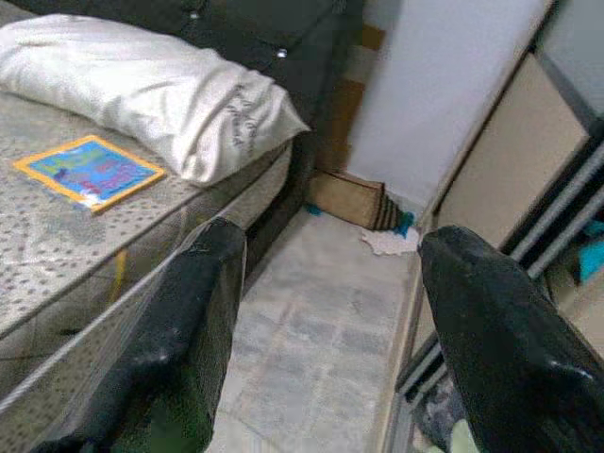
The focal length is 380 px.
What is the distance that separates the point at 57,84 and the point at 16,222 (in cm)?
33.3

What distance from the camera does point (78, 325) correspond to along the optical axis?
1.853ft

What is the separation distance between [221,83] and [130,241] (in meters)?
0.38

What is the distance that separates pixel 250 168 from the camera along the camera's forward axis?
0.95 meters

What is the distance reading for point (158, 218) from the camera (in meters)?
0.68

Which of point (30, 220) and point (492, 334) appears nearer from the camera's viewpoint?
point (492, 334)

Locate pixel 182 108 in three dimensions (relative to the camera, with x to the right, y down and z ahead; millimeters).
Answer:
(-228, -215, 722)

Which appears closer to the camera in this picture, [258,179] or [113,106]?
[113,106]

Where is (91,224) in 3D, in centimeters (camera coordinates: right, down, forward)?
(-34.1, 0.3, 61.3)

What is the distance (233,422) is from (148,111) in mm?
678

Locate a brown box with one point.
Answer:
(347, 198)

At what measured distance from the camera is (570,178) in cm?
51.4

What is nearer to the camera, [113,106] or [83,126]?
[113,106]

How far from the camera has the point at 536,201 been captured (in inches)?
21.66

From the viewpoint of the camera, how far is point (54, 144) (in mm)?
748

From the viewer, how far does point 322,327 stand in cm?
110.2

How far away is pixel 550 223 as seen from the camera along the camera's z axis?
1.812 feet

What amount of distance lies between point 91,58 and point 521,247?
859mm
